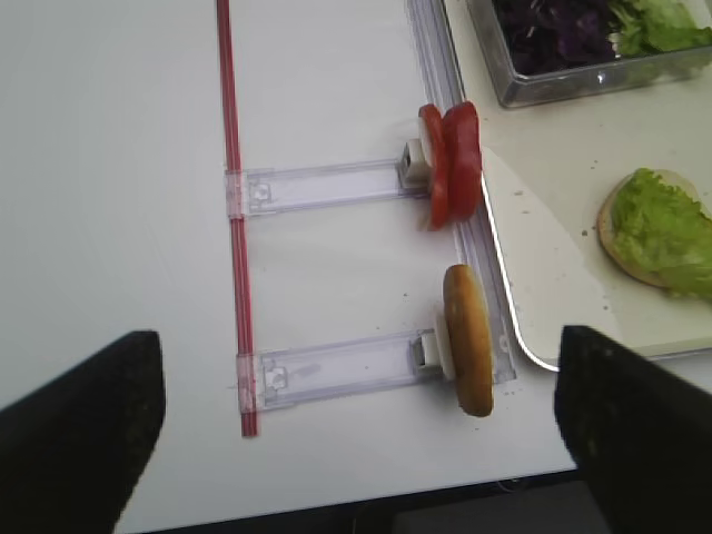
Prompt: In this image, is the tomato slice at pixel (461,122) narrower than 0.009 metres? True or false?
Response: False

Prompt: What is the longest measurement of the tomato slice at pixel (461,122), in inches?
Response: Approximately 3.1 inches.

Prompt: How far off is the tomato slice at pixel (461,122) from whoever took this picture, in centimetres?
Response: It's about 36.6 centimetres away.

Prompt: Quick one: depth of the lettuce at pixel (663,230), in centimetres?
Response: It's 37.6 centimetres away.

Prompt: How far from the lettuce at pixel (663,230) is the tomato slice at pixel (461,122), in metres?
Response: They're about 0.158 metres apart.

